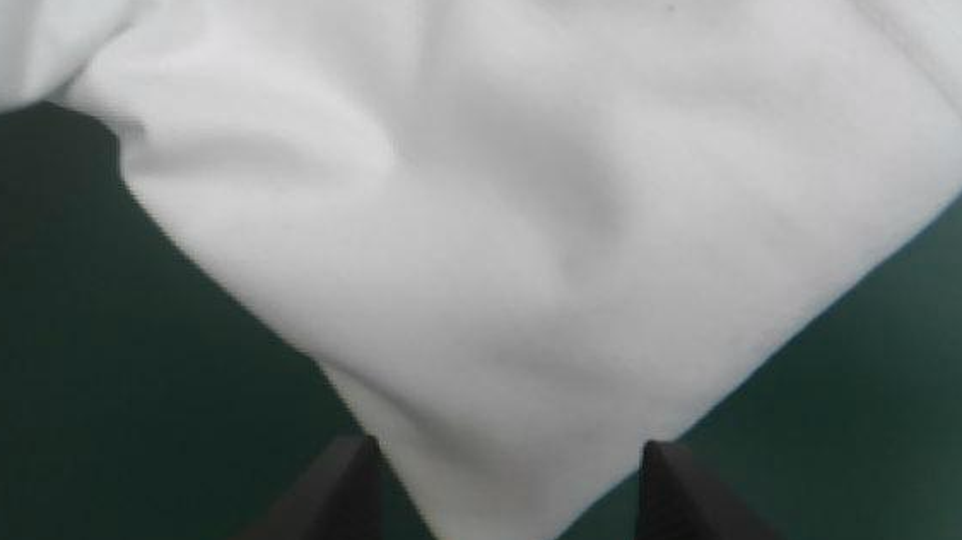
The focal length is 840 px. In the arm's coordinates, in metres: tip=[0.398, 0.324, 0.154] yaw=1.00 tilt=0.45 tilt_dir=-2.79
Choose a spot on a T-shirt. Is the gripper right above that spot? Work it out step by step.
T-shirt: at (518, 181)
Spot straight below the gripper: (581, 430)
Offset right in the image ≈ -0.012 m
Offset up in the image ≈ 0.046 m
Image right, in the arm's axes = (cos(yaw), sin(yaw)) = (cos(1.00), sin(1.00)) = (0.540, 0.841)
Image up, in the arm's axes = (-sin(yaw), cos(yaw)) = (-0.841, 0.540)
Move = offset right × image right + offset up × image up = -0.012 × (0.540, 0.841) + 0.046 × (-0.841, 0.540) = (-0.045, 0.015) m
Target = tip + move = (0.398, 0.324) + (-0.045, 0.015) = (0.353, 0.339) m
Length of the move = √((-0.045)² + 0.015²) = 0.047 m
Lined up (within 0.02 m)? 0.047 ≥ 0.02, so no
